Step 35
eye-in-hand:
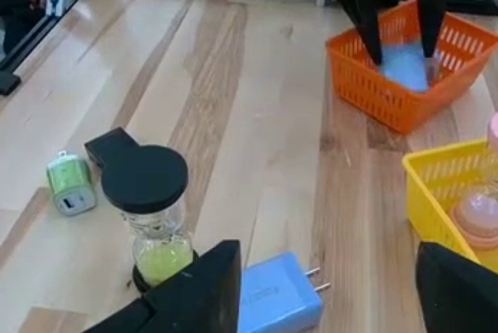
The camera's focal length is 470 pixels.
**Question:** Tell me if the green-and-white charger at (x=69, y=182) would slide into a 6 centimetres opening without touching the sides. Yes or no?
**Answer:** Yes.

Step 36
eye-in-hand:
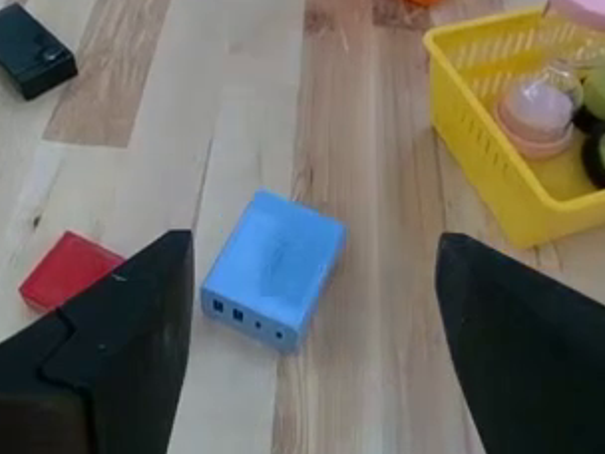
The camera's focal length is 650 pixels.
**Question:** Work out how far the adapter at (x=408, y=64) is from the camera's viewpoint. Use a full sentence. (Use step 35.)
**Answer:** From the lens, the adapter at (x=408, y=64) is about 46.6 centimetres away.

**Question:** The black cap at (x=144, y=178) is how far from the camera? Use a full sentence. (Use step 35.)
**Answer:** The camera is separated from the black cap at (x=144, y=178) by 25.1 centimetres.

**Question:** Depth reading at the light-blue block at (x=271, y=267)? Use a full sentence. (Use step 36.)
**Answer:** The camera sees the light-blue block at (x=271, y=267) at a depth of 27.0 centimetres.

